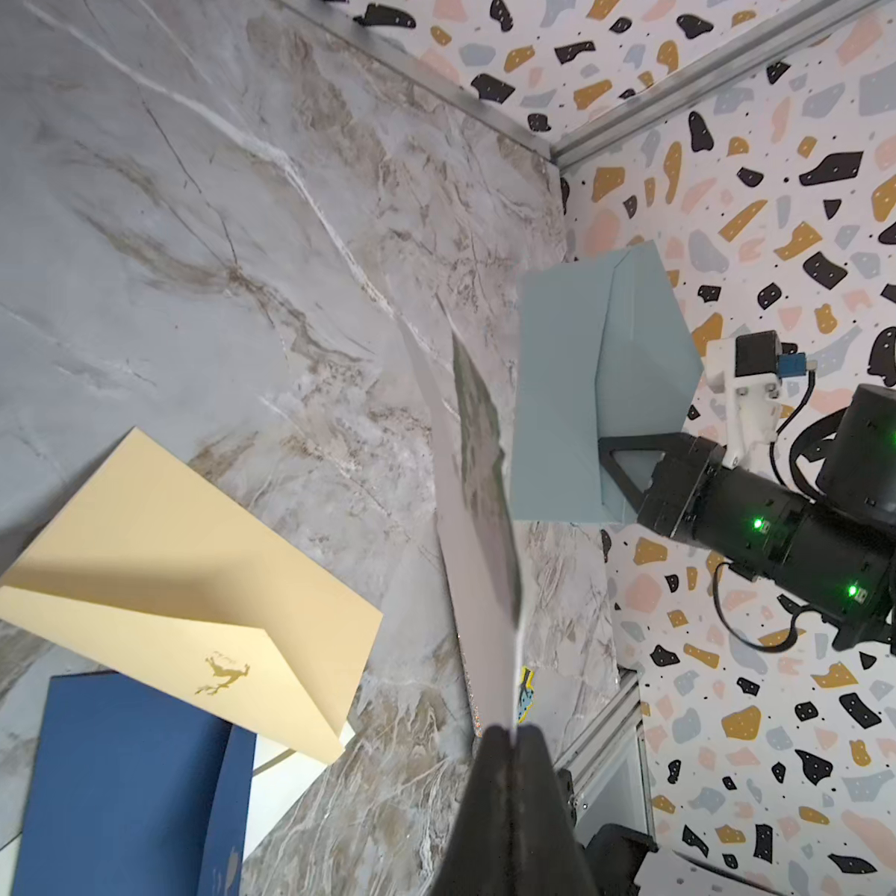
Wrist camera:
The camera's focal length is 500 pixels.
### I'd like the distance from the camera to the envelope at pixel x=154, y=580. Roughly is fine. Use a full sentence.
The z-distance from the camera to the envelope at pixel x=154, y=580 is 30 centimetres.

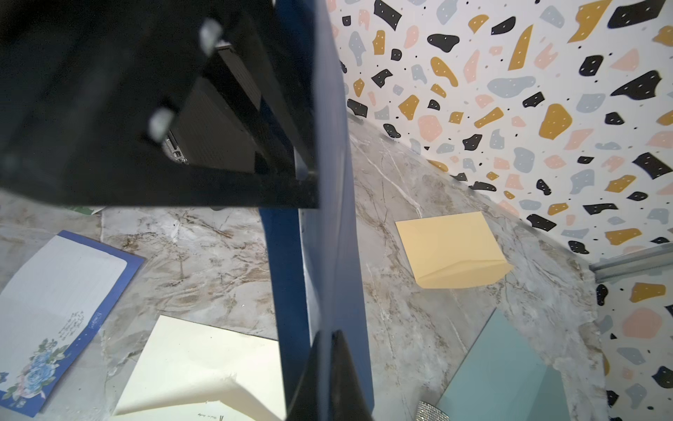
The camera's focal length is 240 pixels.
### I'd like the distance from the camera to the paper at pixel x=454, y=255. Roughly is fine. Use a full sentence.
The z-distance from the camera to the paper at pixel x=454, y=255 is 45 centimetres.

